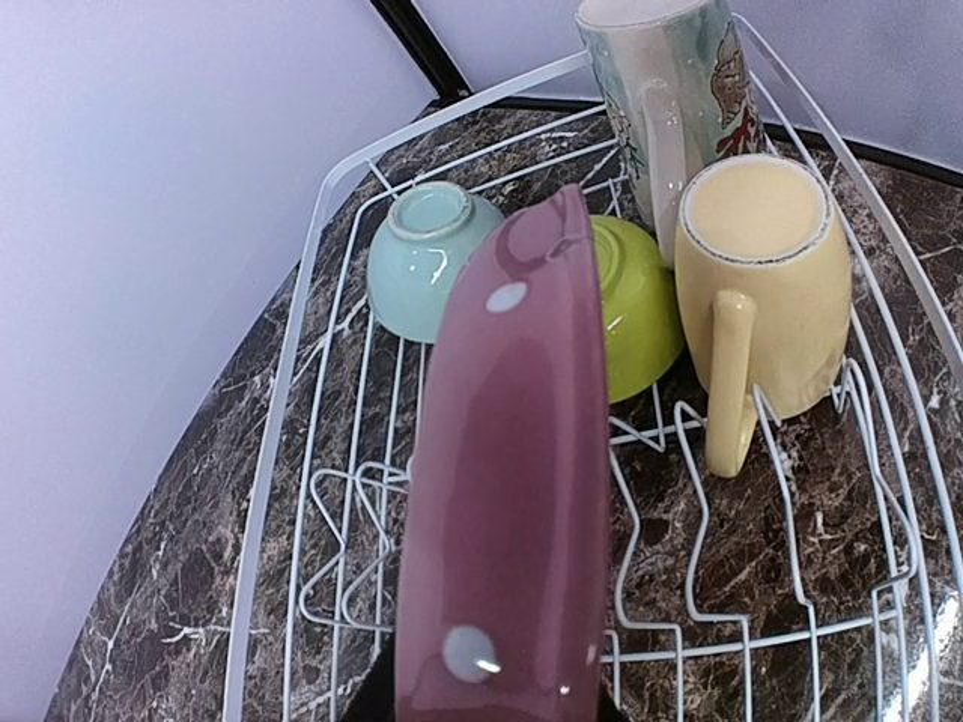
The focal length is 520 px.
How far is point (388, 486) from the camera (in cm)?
34.4
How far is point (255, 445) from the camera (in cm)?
44.0
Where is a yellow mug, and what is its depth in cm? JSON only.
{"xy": [763, 282], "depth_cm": 15.0}
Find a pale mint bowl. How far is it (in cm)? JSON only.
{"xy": [437, 224], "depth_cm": 30.1}
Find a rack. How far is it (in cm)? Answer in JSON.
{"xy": [700, 655], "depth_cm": 20.5}
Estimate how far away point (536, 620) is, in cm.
5.6
